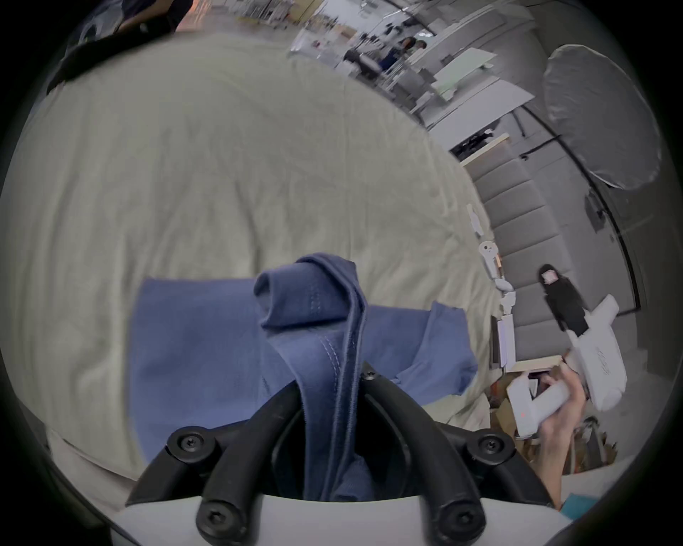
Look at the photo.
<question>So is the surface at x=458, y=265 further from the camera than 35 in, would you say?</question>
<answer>No.</answer>
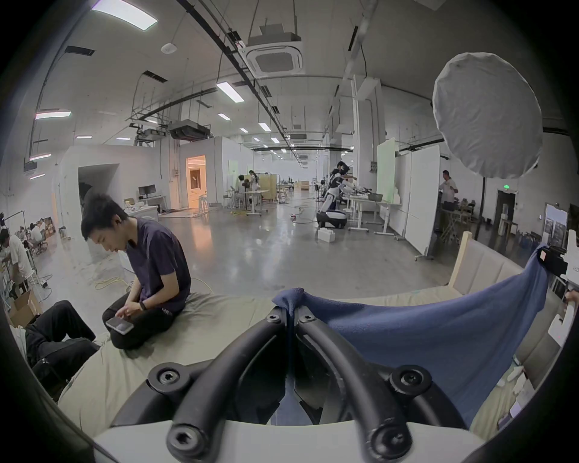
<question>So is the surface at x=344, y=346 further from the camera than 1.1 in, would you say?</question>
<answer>Yes.</answer>
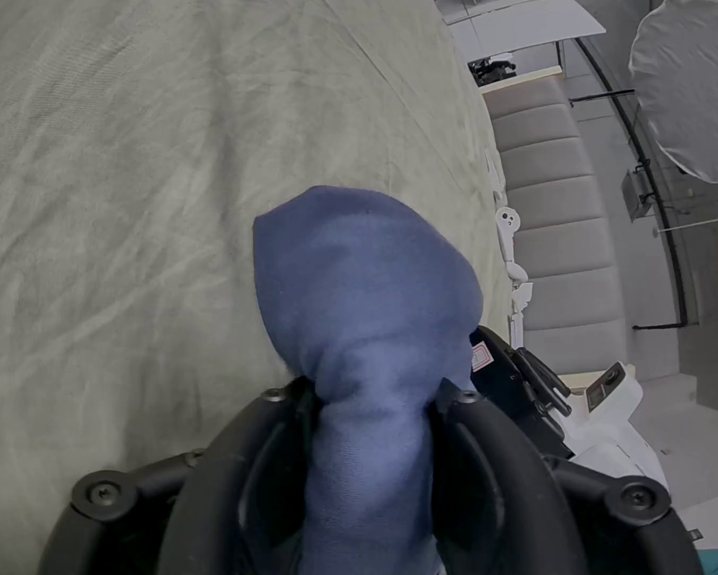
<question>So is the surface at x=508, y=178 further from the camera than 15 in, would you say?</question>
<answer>Yes.</answer>
